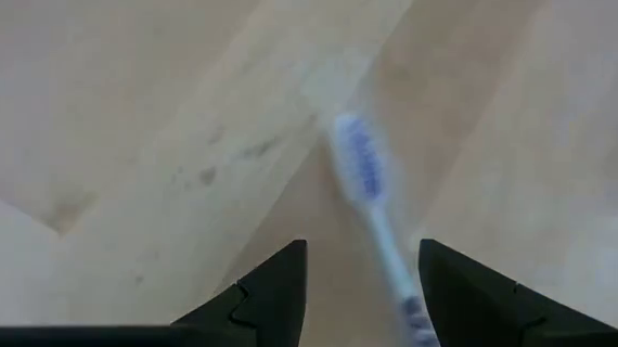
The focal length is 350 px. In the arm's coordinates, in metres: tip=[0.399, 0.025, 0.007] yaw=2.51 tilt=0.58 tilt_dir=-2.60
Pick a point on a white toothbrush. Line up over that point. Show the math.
White toothbrush: at (359, 159)
Where the gripper would land: (350, 251)
Gap right in the image ≈ 0.003 m
Gap up in the image ≈ 0.032 m
Image right, in the arm's axes = (cos(yaw), sin(yaw)) = (cos(2.51), sin(2.51)) = (-0.807, 0.590)
Image up, in the arm's axes = (-sin(yaw), cos(yaw)) = (-0.590, -0.807)
Move = gap right × image right + gap up × image up = 0.003 × (-0.807, 0.590) + 0.032 × (-0.590, -0.807) = (-0.021, -0.024) m
Target = tip + move = (0.399, 0.025) + (-0.021, -0.024) = (0.378, 0.001) m
Distance to move = √((-0.021)² + (-0.024)²) = 0.032 m
Lined up to begin with (within 0.02 m)? 0.032 ≥ 0.02, so no
